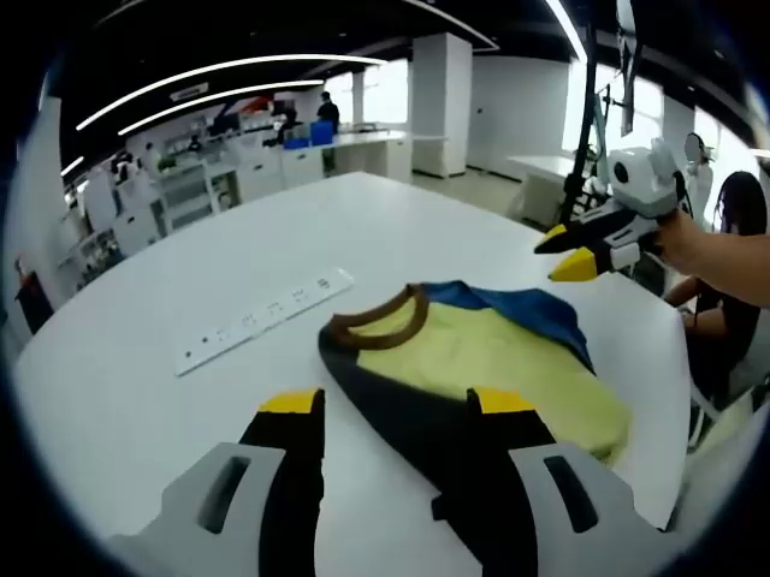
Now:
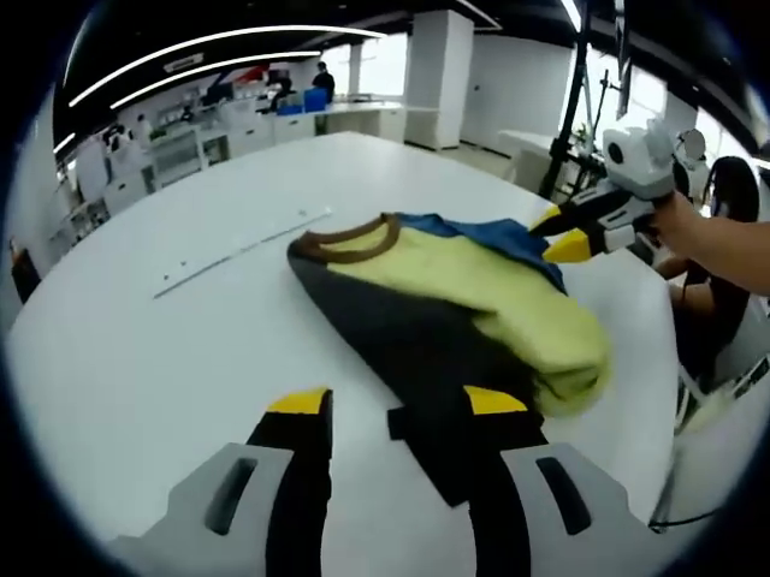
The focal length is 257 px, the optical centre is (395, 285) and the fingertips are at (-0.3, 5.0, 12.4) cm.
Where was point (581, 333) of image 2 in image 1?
[604, 415]
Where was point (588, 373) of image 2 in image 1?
[606, 449]
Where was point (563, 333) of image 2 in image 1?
[587, 416]
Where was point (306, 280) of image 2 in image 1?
[343, 382]
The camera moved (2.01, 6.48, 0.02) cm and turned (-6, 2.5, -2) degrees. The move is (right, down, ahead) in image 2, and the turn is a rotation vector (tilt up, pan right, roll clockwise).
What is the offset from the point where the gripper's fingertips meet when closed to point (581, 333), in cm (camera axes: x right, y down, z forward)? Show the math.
In image 1: (604, 415)
Lens distortion: too large to triangulate
Estimated depth ≈ 16.4 cm
Right of the camera ≈ 15.0 cm
Down from the camera ≈ 3.9 cm
Offset = (right, down, depth) - fingertips = (15.0, 3.9, 16.4) - (-0.3, 5.0, 12.4) = (15.3, -1.1, 4.0) cm
Would the fingertips close on that exact spot? no
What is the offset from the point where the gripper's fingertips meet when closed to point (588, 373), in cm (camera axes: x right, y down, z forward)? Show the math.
In image 1: (606, 449)
Lens distortion: too large to triangulate
Estimated depth ≈ 14.5 cm
Right of the camera ≈ 14.7 cm
Down from the camera ≈ 6.7 cm
Offset = (right, down, depth) - fingertips = (14.7, 6.7, 14.5) - (-0.3, 5.0, 12.4) = (15.0, 1.7, 2.1) cm
Would the fingertips close on that exact spot? no
